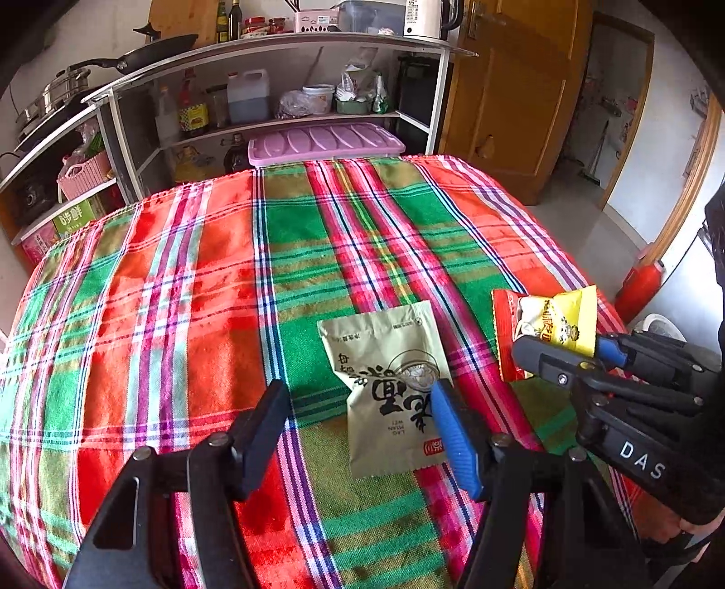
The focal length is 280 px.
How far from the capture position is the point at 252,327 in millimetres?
138

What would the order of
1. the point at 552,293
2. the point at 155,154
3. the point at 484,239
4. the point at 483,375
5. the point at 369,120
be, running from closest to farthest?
1. the point at 483,375
2. the point at 552,293
3. the point at 484,239
4. the point at 155,154
5. the point at 369,120

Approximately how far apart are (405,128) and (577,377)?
1.20 m

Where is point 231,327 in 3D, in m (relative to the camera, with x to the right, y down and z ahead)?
(-0.067, 0.008, 0.136)

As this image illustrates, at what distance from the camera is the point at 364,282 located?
16.4cm

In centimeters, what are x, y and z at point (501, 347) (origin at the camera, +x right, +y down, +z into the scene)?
(7.7, 1.9, 13.6)

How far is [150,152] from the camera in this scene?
65.7 centimetres

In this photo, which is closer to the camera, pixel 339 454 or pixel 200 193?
pixel 339 454

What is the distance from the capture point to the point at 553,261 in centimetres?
19.0

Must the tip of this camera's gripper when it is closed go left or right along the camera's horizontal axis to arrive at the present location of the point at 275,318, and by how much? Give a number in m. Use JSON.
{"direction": "left", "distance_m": 0.044}

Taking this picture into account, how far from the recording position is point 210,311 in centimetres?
14.2

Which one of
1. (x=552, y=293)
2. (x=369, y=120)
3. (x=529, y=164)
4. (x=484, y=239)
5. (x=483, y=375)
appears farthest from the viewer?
(x=529, y=164)

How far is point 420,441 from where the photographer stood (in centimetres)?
10.4

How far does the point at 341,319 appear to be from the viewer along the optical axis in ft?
0.43

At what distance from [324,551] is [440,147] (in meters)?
1.21

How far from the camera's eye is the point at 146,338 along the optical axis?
12.7 centimetres

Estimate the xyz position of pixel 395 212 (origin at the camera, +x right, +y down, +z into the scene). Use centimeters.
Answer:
(2.9, -7.9, 21.2)

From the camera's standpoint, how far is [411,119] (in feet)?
2.84

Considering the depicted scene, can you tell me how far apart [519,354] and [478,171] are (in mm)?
251

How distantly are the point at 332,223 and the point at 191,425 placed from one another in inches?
6.35

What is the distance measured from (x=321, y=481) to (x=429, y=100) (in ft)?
3.79

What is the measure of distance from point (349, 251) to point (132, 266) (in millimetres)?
170

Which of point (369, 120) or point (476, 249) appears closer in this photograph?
point (476, 249)

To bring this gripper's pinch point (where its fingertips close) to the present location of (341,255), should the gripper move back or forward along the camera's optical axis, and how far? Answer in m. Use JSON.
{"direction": "forward", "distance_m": 0.047}

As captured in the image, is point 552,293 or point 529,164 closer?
point 552,293

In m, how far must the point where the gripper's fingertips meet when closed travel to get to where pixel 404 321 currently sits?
0.04

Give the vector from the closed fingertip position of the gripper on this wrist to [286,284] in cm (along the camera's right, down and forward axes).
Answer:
(-4.2, -5.1, 2.9)
